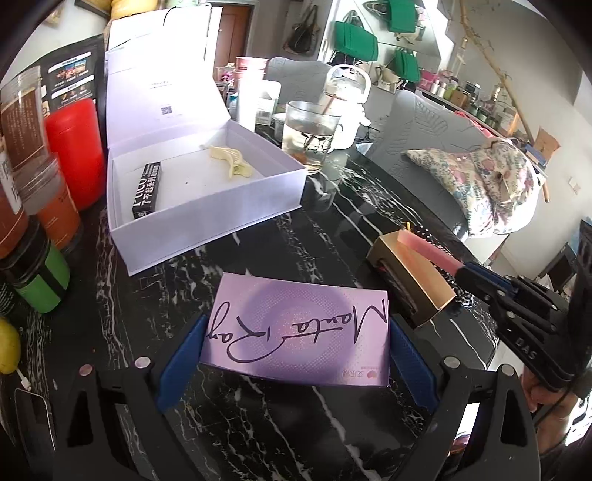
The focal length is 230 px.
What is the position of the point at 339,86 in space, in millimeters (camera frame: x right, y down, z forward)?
(88, -324, 356)

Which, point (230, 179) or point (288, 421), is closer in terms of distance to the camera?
point (288, 421)

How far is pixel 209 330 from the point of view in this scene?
100mm

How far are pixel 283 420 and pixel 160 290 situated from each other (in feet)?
0.498

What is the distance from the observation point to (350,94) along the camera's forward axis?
0.370m

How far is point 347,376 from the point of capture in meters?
0.087

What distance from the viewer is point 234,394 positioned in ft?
0.451

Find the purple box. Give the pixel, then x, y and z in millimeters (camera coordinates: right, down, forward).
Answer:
[296,329], at (1, 36, 101)

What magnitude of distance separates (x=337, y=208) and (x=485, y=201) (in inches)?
14.67

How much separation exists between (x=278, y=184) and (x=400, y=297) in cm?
18.0

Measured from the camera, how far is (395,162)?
57.9cm

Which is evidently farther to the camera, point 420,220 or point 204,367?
point 420,220

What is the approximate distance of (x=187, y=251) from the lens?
8.43 inches

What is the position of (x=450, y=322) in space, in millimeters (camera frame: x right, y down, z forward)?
(184, 85, 212)

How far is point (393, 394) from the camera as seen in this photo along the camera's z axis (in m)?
0.153

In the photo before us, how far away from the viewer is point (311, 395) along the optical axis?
147mm

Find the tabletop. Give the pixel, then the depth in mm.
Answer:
[296,241], 253 mm

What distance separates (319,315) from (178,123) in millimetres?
371

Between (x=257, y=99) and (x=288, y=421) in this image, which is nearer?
(x=288, y=421)
